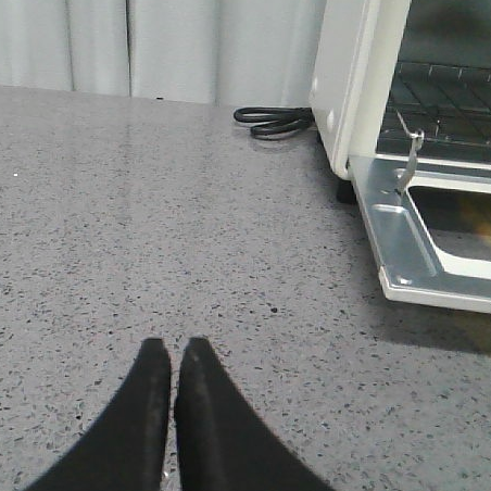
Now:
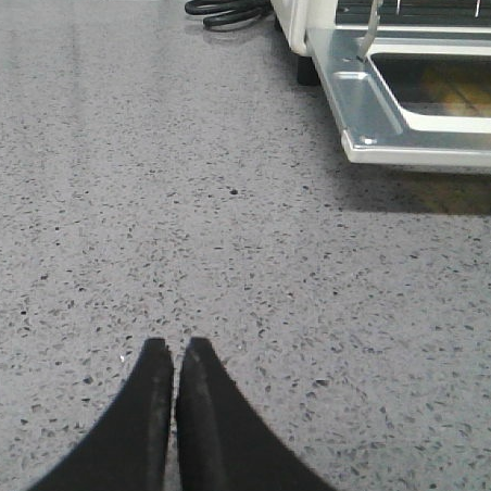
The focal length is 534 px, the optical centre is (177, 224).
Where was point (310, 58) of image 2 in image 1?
[350, 181]
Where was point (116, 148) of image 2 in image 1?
[167, 253]
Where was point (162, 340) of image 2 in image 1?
on the gripper
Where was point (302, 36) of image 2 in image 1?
[344, 162]
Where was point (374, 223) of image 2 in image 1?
[407, 356]
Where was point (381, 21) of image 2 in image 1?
[420, 153]
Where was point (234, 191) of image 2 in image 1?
[274, 309]
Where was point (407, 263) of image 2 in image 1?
[438, 403]
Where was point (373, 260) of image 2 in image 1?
[405, 396]
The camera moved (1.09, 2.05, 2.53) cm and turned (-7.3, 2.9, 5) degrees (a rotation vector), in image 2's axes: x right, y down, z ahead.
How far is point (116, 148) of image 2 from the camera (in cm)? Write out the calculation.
Same point in image 1: (167, 253)
Lens distortion: small
Without the rotation = (167, 253) rotated by (7.3, -2.9, -5) degrees = (139, 187)
Parallax in y = 187 - 148 = 39 px
Pixels from centre = 187 - 224 = -37 px
Depth = (focal length · move down - pixels from centre · move ahead) / parallax = (534 · 2.05 - (-37) · 2.53) / 39 = (1094.7 - (-93.61)) / 39 = 1188.31 / 39 = 30.5 cm
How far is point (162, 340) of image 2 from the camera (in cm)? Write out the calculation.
Same point in image 1: it moves with the camera, so can't triangulate
Depth by eye ≈ 10.8 cm
